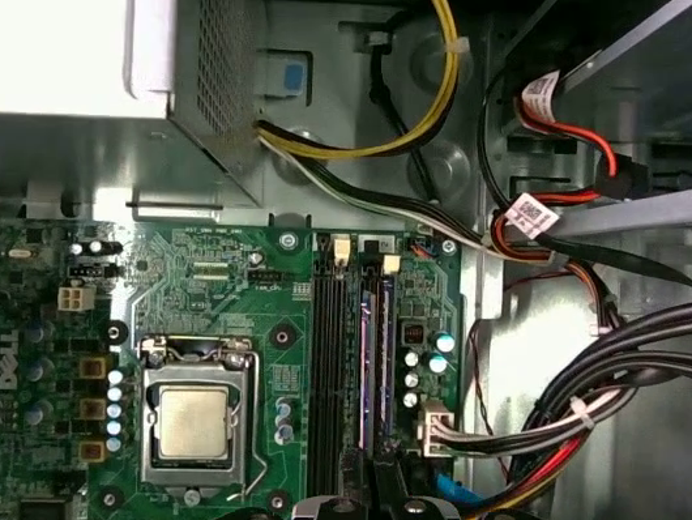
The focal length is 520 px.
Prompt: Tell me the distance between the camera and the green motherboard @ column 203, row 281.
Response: around 23.1cm

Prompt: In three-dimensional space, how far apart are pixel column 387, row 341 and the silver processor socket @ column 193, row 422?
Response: around 9.2cm

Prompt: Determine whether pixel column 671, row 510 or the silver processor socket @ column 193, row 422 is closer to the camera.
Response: the silver processor socket @ column 193, row 422

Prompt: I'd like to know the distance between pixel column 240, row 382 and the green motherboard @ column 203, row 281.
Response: around 4.8cm

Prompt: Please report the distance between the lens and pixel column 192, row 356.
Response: around 22.7cm

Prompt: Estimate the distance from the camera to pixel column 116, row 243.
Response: around 22.8cm

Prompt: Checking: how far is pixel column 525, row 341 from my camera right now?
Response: around 25.6cm

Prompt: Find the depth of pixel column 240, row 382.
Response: around 22.7cm

